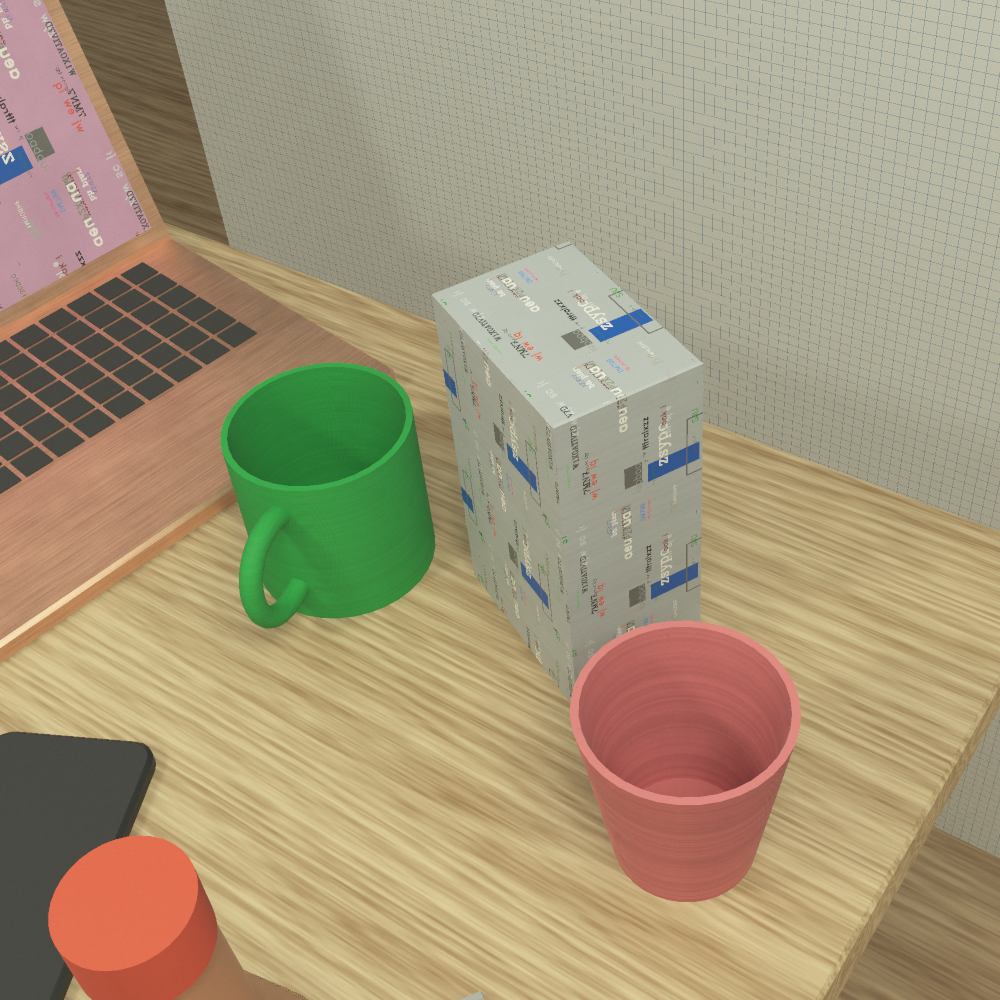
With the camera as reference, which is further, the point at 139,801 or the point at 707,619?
the point at 707,619

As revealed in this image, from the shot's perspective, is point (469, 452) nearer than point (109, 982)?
No

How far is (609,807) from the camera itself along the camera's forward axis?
0.489 m

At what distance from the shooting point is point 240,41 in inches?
47.36

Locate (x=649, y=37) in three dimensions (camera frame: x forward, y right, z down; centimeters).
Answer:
(95.1, 10.1, -31.2)

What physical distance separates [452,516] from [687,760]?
187mm

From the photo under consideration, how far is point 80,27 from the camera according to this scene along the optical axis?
107.05 inches

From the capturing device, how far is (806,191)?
0.954m

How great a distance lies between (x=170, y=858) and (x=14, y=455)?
0.482 metres

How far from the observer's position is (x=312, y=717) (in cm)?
60.2

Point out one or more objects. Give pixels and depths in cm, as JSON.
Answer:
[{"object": "cup", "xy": [685, 743], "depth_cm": 54.7}, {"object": "mug", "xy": [335, 524], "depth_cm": 60.0}]

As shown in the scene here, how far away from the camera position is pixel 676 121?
0.982m

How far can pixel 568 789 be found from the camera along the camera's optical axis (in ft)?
1.851

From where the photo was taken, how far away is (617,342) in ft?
1.670

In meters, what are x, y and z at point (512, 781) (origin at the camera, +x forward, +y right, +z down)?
(0.569, 0.005, 0.114)

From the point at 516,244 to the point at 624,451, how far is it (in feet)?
2.232

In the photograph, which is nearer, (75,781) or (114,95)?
(75,781)

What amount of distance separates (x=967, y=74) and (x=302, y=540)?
504 mm
